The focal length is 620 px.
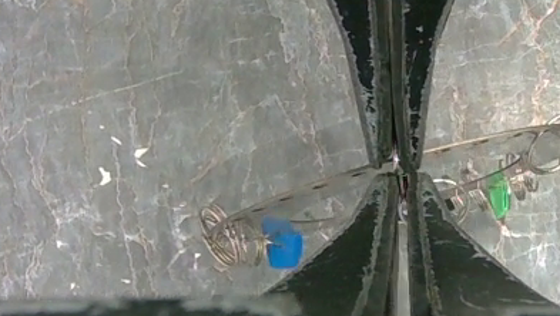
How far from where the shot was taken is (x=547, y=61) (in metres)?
0.345

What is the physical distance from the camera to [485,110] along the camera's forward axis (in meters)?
0.351

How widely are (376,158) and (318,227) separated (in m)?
0.227

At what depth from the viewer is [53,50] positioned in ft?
1.385

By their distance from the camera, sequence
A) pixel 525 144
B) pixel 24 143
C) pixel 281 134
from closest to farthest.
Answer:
pixel 525 144 < pixel 281 134 < pixel 24 143

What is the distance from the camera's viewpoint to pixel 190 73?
1.307ft

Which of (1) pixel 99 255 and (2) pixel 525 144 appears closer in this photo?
(2) pixel 525 144

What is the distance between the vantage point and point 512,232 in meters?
0.338

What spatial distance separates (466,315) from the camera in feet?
0.230

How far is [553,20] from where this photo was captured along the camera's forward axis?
34.7 cm

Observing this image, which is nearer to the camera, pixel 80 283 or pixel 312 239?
pixel 312 239

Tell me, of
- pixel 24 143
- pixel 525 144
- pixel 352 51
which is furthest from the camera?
pixel 24 143

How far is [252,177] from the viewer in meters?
0.379

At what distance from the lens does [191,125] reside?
39.3cm

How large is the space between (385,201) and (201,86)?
0.933 ft

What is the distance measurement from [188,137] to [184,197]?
36 mm

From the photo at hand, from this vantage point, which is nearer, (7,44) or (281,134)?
(281,134)

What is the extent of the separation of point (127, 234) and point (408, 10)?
312 millimetres

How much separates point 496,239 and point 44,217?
268 mm

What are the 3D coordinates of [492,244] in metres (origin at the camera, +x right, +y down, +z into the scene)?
(0.120, 0.050, 0.340)

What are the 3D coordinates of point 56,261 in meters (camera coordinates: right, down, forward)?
(-0.127, 0.059, 0.401)

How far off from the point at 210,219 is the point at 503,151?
177 mm

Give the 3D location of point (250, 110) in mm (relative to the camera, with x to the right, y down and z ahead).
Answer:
(-16, -29, 386)
